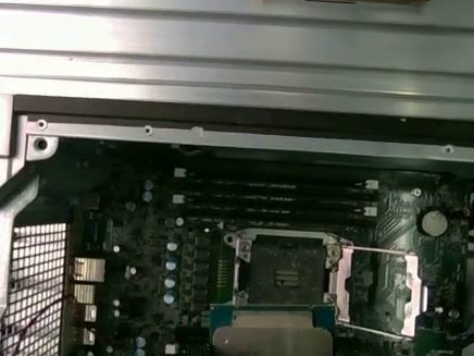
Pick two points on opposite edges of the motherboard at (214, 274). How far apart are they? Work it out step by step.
Real span ≈ 30.1 cm
Opposite edges: (74, 271), (464, 282)
Span in pixels = sqrt((464 - 74)^2 + (282 - 271)^2) = 390 px
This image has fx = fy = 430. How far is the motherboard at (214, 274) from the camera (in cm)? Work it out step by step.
Distance from the camera = focal length * real span / span in pixels = 430 * 30.1 / 390 = 33.2 cm
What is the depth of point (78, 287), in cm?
31.6
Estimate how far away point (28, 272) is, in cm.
25.0
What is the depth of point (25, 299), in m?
0.248
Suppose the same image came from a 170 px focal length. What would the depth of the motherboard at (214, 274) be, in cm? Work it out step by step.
Distance from the camera = focal length * real span / span in pixels = 170 * 30.1 / 390 = 13.1 cm
